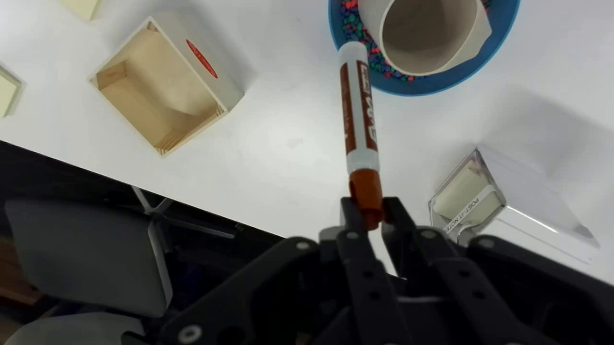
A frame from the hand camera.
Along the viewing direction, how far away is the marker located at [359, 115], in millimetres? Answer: 186 millimetres
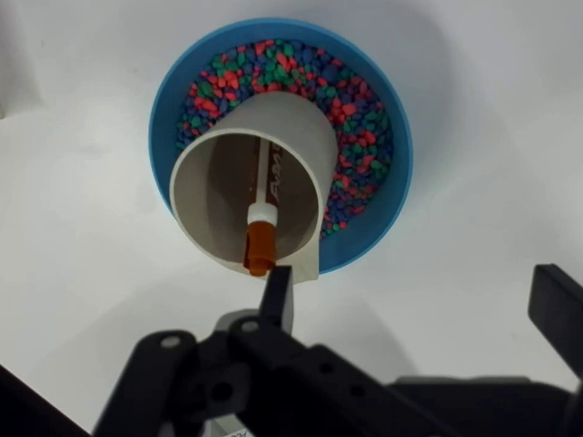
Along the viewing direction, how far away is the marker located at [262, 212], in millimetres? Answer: 245 millimetres
